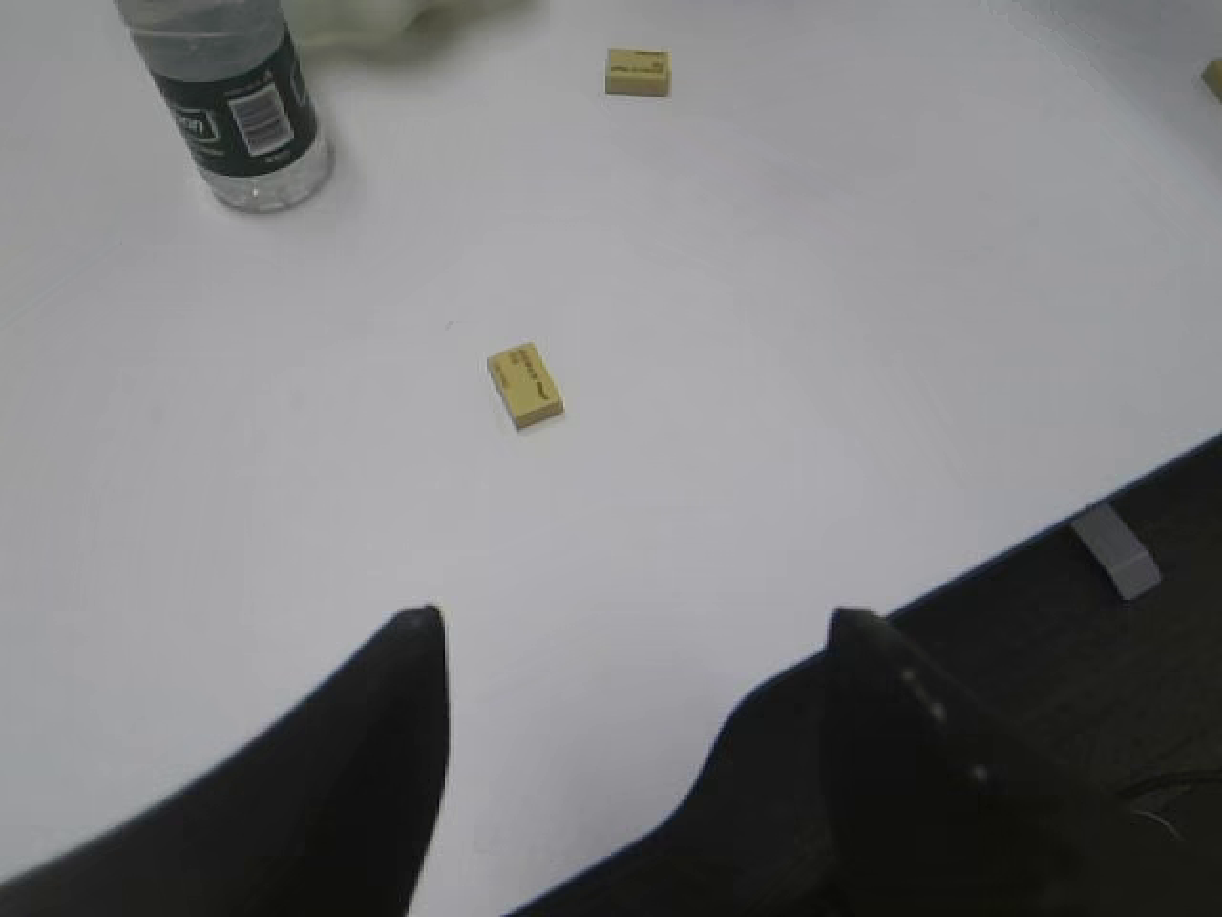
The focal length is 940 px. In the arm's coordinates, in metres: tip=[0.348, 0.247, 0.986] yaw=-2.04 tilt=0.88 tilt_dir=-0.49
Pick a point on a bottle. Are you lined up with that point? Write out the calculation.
Bottle: at (218, 56)
Spot straight below the gripper: (602, 846)
Offset right in the image ~ -0.154 m
Offset up in the image ~ 0.275 m
Image right, in the arm's axes = (cos(yaw), sin(yaw)) = (cos(-2.04), sin(-2.04)) = (-0.452, -0.892)
Image up, in the arm's axes = (-sin(yaw), cos(yaw)) = (0.892, -0.452)
Move = offset right * image right + offset up * image up = -0.154 * (-0.452, -0.892) + 0.275 * (0.892, -0.452) = (0.315, 0.013) m
New position = tip + move = (0.348, 0.247) + (0.315, 0.013) = (0.663, 0.260) m
Distance to move = sqrt(0.315**2 + 0.013**2) = 0.315 m
Lined up (within 0.02 m)? 0.315 >= 0.02, so no
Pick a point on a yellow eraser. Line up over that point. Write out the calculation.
Yellow eraser: at (520, 373)
Spot straight below the gripper: (602, 846)
Offset right in the image ~ -0.035 m
Offset up in the image ~ 0.176 m
Image right, in the arm's axes = (cos(yaw), sin(yaw)) = (cos(-2.04), sin(-2.04)) = (-0.452, -0.892)
Image up, in the arm's axes = (-sin(yaw), cos(yaw)) = (0.892, -0.452)
Move = offset right * image right + offset up * image up = -0.035 * (-0.452, -0.892) + 0.176 * (0.892, -0.452) = (0.173, -0.048) m
New position = tip + move = (0.348, 0.247) + (0.173, -0.048) = (0.521, 0.199) m
Distance to move = sqrt(0.173**2 + (-0.048)**2) = 0.180 m
Lined up already (within 0.02 m)? 0.180 >= 0.02, so no
